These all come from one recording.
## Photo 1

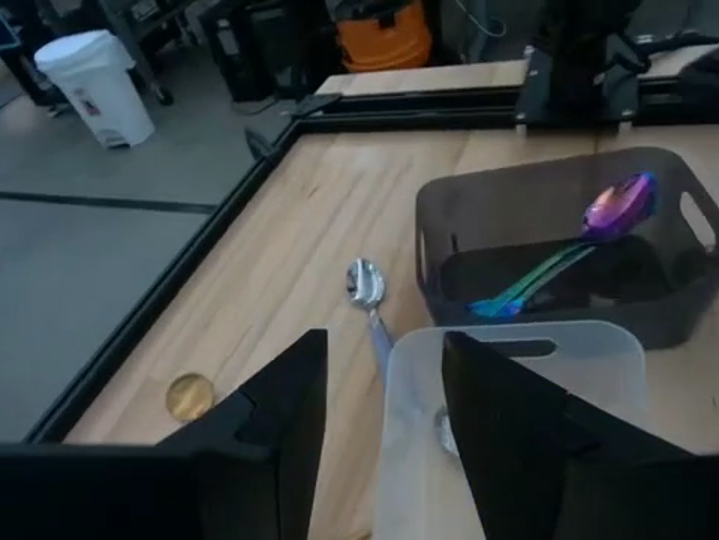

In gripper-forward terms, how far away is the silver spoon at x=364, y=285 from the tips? 12.2in
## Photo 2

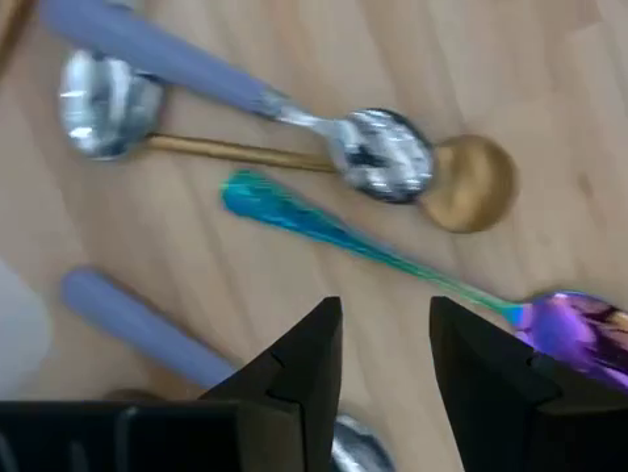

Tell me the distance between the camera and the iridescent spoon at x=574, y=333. 7.1in
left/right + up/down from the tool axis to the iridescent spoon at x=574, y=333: 3.3in right; 1.8in down
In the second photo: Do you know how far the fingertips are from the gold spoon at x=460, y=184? 3.4in
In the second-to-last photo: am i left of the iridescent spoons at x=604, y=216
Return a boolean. true
